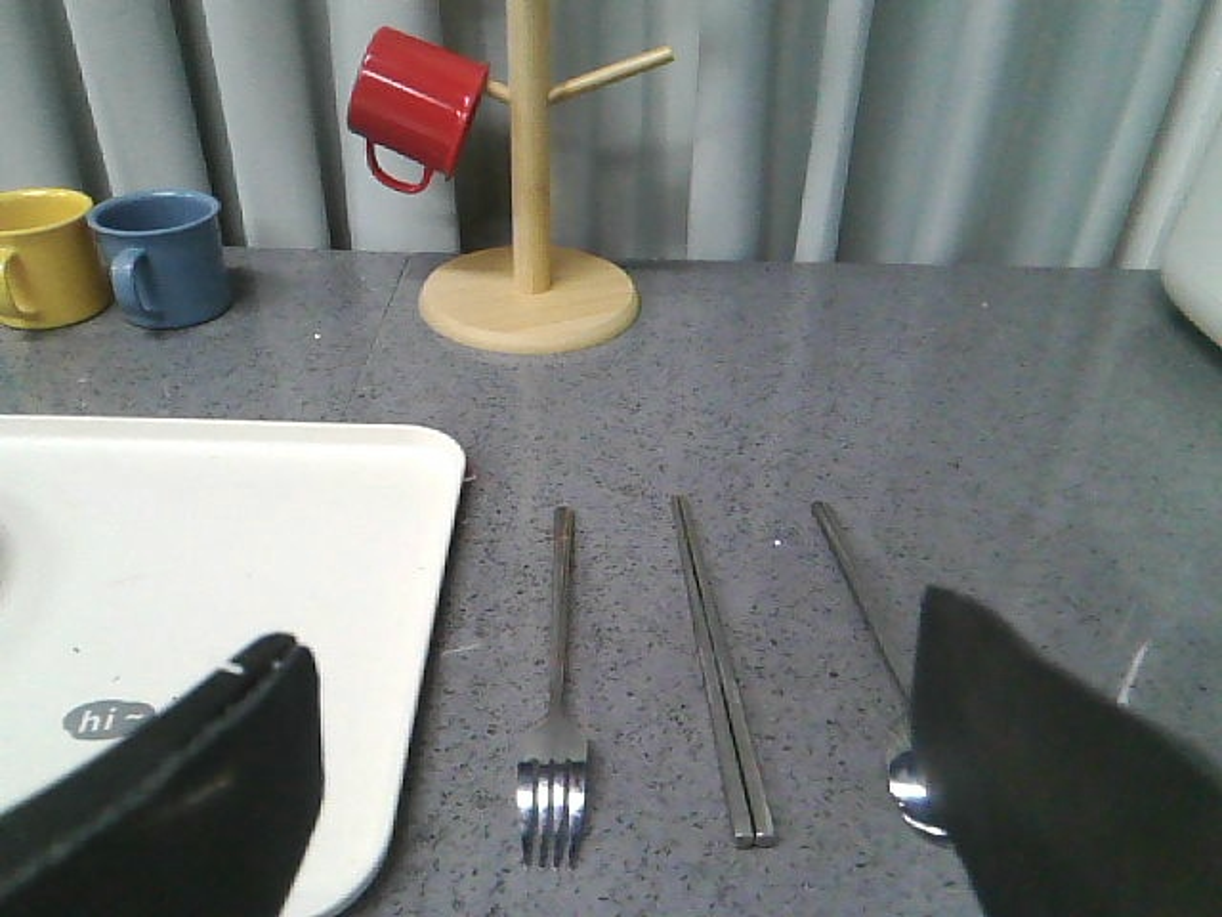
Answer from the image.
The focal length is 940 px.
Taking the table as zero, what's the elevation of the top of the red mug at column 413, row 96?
16.2 cm
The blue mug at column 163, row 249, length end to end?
9.2 cm
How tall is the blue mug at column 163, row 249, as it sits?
6.5 cm
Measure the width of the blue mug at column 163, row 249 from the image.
6.5 cm
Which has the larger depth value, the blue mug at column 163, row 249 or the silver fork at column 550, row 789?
the blue mug
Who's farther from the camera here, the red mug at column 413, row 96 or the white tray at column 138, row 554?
the red mug
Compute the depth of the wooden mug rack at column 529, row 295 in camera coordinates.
63.0 cm
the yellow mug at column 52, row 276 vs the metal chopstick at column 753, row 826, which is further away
the yellow mug
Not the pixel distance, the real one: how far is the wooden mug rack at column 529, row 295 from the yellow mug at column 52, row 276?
29.2 cm
